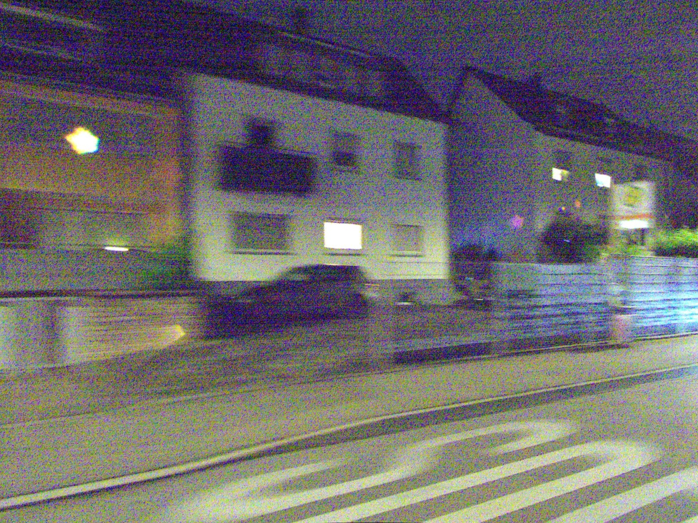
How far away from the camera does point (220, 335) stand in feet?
27.8

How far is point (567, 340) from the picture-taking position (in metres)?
8.49

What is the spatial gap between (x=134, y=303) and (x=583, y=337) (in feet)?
29.0

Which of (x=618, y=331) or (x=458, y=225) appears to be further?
(x=458, y=225)

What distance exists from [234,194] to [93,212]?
171 inches

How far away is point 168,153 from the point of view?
13.4 metres

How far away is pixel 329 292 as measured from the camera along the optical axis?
11.5 metres

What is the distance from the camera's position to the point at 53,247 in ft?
40.1

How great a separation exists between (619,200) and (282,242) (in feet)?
31.7

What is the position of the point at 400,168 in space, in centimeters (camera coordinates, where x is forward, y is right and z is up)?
(1629, 199, 339)

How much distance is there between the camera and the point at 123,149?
43.4 feet

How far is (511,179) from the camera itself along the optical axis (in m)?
20.4

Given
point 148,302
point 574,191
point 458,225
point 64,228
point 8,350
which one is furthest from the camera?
point 458,225

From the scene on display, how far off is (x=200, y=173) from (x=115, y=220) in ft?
10.6

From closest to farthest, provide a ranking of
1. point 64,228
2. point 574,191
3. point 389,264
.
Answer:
1. point 64,228
2. point 389,264
3. point 574,191

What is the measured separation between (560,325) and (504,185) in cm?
1351

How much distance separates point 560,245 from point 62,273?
59.2 feet

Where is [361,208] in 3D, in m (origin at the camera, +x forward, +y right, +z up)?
(15.47, 0.48, 1.83)

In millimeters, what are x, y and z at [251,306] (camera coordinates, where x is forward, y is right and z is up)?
(10888, -2413, -1069)

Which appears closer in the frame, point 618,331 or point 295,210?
point 618,331

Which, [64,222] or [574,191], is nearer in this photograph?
[64,222]

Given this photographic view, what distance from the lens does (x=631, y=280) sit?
383 inches

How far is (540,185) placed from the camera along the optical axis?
1945cm
